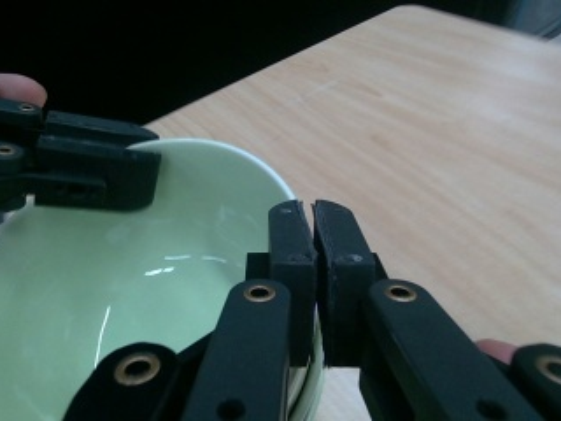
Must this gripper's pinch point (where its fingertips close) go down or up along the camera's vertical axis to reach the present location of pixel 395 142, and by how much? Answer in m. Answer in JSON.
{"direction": "up", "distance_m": 0.061}

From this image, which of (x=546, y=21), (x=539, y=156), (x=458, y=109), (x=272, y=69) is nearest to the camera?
(x=539, y=156)

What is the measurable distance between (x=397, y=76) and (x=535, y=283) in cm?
23.8

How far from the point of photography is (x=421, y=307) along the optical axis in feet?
0.217

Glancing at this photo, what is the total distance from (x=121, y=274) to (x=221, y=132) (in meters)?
0.203

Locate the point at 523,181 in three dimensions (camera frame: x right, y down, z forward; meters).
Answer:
(0.170, -0.020, 0.267)

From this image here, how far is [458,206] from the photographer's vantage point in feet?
0.846

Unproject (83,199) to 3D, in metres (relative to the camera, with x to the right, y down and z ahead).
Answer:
(-0.060, -0.003, 0.114)

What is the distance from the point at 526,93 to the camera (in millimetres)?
337

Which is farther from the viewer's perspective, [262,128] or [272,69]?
[272,69]

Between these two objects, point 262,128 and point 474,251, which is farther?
point 262,128

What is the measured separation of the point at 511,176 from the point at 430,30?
0.811ft

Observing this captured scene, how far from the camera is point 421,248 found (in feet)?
0.779

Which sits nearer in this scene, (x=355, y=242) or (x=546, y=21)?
(x=355, y=242)

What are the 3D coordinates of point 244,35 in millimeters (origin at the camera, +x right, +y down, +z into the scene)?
(-78, -378, 823)

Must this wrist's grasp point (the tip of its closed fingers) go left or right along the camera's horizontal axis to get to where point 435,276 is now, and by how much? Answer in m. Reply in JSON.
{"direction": "right", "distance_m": 0.083}

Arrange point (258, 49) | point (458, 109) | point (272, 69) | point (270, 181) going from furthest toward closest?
1. point (258, 49)
2. point (272, 69)
3. point (458, 109)
4. point (270, 181)

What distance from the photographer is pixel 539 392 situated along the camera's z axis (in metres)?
0.053

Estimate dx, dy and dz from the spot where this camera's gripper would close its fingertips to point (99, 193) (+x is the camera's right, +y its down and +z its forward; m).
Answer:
(-0.063, -0.012, 0.003)

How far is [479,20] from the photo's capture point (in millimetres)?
1169

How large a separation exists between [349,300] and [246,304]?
0.022 meters

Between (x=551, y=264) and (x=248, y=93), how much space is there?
0.287 meters

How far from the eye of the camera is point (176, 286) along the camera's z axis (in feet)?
0.535

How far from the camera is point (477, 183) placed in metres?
0.270

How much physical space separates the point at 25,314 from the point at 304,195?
0.614ft

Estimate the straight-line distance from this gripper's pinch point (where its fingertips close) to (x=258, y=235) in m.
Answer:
0.036

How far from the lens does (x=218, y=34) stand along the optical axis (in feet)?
2.549
